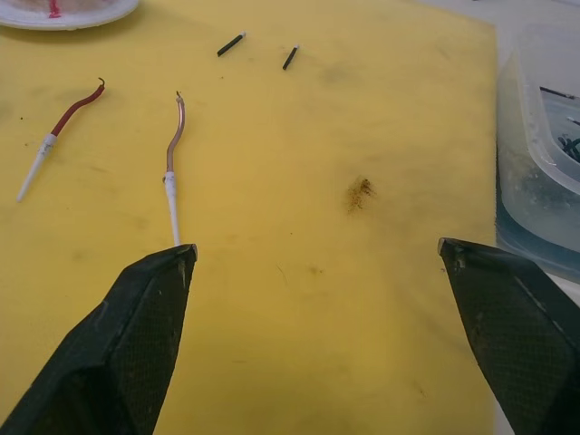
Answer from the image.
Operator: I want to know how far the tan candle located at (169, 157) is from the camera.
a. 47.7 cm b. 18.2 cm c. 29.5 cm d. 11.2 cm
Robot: b. 18.2 cm
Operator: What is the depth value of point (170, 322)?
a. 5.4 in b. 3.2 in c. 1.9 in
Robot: b. 3.2 in
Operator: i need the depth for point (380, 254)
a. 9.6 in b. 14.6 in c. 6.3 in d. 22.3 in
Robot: c. 6.3 in
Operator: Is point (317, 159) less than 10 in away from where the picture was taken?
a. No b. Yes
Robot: b. Yes
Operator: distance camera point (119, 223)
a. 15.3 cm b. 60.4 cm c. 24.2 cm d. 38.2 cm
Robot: a. 15.3 cm
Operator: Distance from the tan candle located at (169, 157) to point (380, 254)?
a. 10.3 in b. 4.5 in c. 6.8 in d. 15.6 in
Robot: b. 4.5 in
